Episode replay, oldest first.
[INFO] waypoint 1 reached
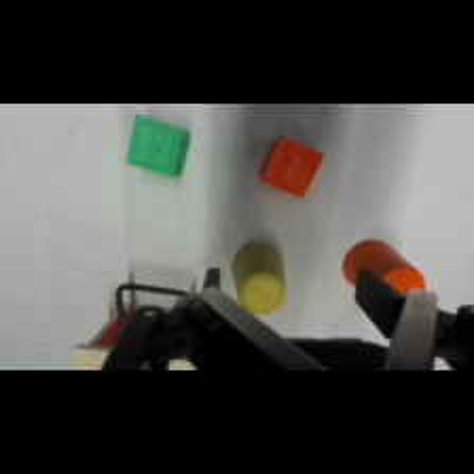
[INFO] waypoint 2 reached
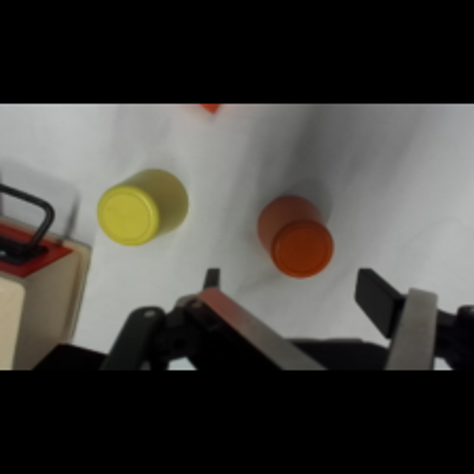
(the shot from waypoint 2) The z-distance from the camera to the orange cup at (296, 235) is 226 millimeters.
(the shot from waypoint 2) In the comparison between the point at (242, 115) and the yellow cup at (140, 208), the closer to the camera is the yellow cup at (140, 208).
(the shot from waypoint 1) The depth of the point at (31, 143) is 344 millimeters.
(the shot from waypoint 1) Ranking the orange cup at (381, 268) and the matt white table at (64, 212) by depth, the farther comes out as the matt white table.
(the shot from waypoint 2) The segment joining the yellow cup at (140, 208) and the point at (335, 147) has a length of 217 millimeters.
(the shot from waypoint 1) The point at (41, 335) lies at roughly 419 millimeters from the camera.
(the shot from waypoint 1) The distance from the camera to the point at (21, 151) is 347 millimeters.
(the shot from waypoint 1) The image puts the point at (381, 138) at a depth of 336 millimeters.
